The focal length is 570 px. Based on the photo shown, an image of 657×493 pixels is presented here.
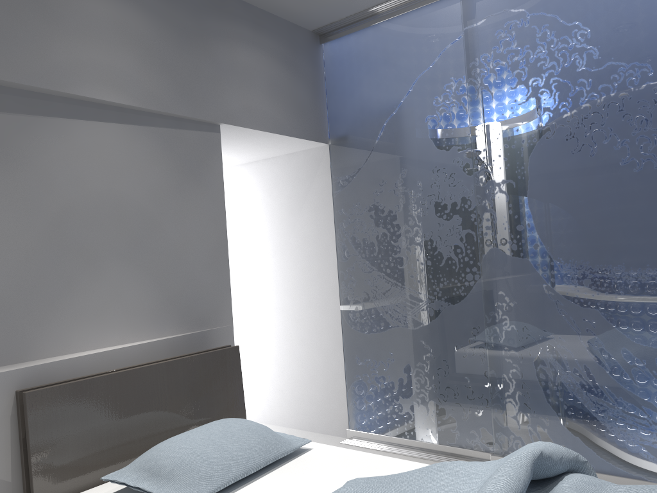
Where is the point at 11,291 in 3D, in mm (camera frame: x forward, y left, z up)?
(2232, 1245, -175)

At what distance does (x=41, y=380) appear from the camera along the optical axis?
7.14 feet

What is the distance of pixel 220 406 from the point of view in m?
2.71

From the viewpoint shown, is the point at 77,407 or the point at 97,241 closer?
the point at 77,407

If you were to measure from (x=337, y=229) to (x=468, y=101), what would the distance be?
3.91ft

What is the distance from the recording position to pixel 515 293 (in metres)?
3.06

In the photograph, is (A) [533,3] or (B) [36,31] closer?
(B) [36,31]

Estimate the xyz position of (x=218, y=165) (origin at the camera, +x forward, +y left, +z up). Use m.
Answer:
(3.10, 0.60, 0.44)

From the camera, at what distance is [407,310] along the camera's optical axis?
11.5ft

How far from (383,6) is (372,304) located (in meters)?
1.86

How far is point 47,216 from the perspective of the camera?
236 cm

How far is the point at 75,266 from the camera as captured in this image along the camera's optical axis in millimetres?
2440

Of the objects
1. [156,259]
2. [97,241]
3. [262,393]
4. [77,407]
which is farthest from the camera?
[262,393]

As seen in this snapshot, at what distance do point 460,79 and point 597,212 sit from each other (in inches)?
42.1

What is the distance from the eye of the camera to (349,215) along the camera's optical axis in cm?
376

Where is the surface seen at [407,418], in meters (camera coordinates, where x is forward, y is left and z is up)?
(3.53, -0.49, -1.06)

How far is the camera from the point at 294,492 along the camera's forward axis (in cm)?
197

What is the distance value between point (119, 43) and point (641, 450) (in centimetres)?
310

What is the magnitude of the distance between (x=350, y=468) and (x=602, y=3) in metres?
2.44

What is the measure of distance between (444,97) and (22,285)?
2.39 m

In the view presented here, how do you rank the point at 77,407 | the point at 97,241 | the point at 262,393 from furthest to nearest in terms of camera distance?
the point at 262,393 → the point at 97,241 → the point at 77,407

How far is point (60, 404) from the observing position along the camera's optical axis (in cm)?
213

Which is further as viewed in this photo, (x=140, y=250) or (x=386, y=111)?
(x=386, y=111)
